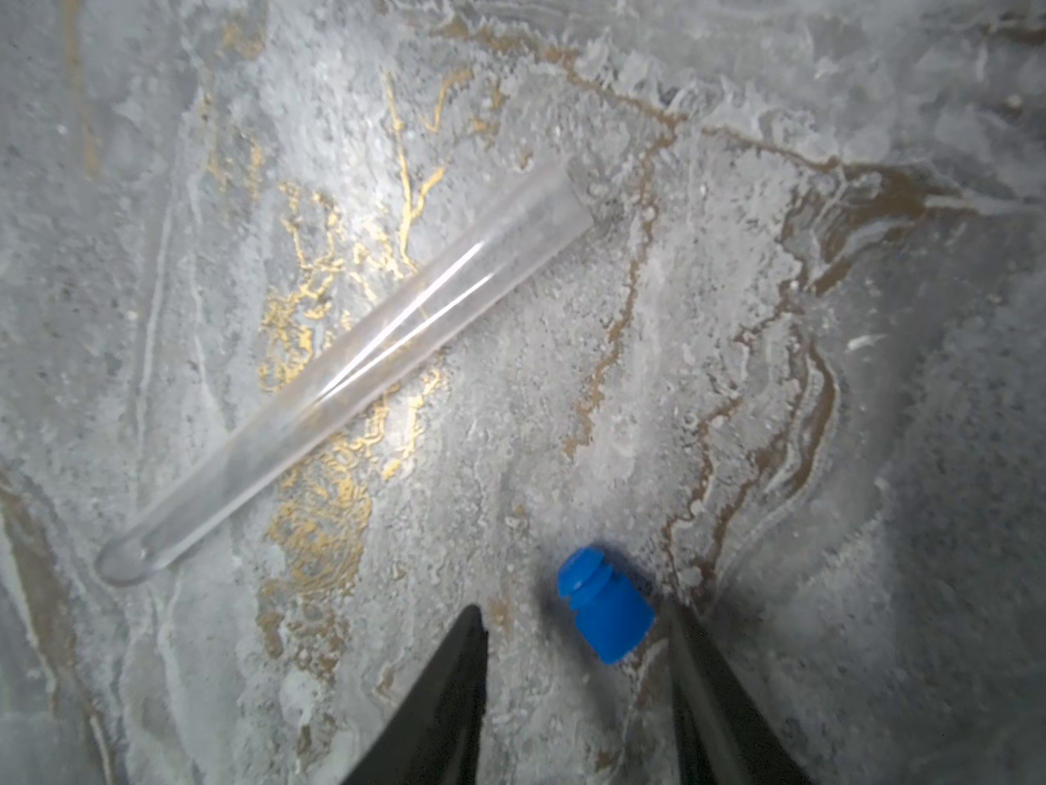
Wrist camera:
Does the width of the loose stopper exceed 3.1 cm? Write 1 for yes and 0 for no.
0
What's the camera's distance to the loose stopper? (in cm) No need to be exact.
10 cm
